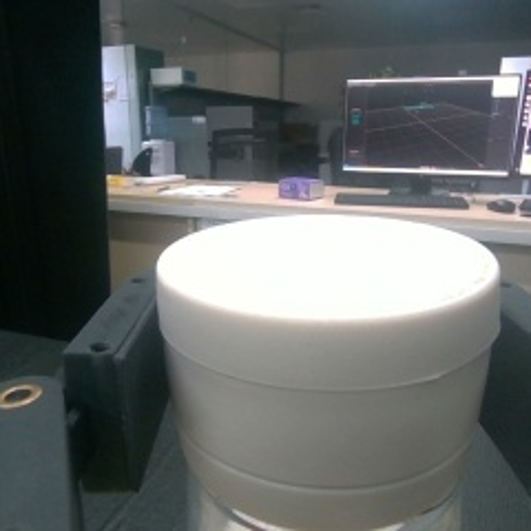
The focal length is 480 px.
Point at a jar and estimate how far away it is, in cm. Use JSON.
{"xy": [328, 366], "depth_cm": 5.8}
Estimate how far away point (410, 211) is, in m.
1.491
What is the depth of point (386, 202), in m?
1.618
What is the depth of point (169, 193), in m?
1.804
